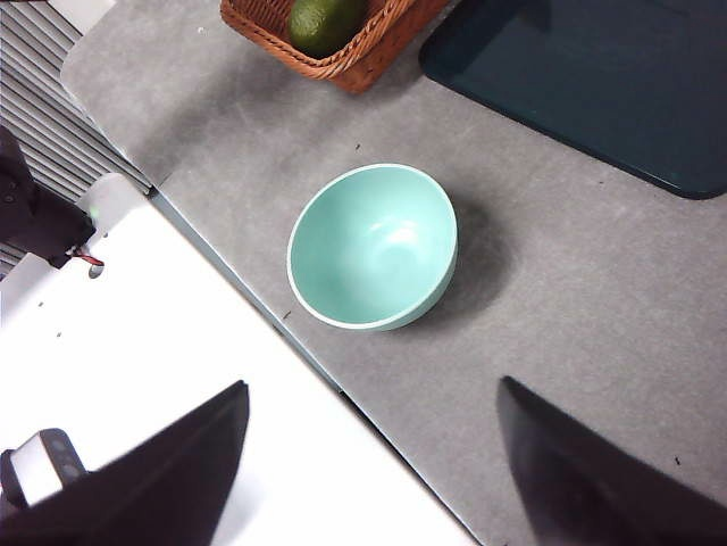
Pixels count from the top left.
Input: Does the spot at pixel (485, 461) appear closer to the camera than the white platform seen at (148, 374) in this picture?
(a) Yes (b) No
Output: a
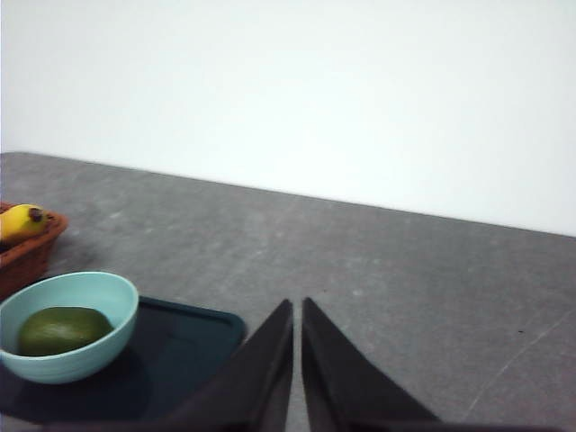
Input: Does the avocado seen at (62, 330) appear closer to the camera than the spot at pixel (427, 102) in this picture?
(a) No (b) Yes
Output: b
